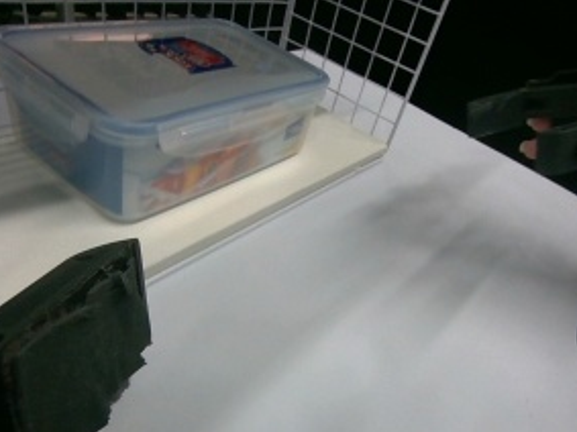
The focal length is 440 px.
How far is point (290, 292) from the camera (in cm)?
27.4
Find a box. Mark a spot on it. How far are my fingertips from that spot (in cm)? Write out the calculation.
Where the fingertips would meet: at (359, 272), depth ≈ 11.4 cm
Box: at (164, 104), depth ≈ 23.3 cm
Ahead = object depth - fingertip depth = 23.3 - 11.4 = 11.9 cm
Right of the fingertips ≈ -9.3 cm
Down from the fingertips ≈ -8.0 cm
Distance = √(ahead² + right² + down²) = √(11.9² + (-9.3)² + (-8.0)²) = 17.1 cm
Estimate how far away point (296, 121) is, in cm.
33.3
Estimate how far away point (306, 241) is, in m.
0.315
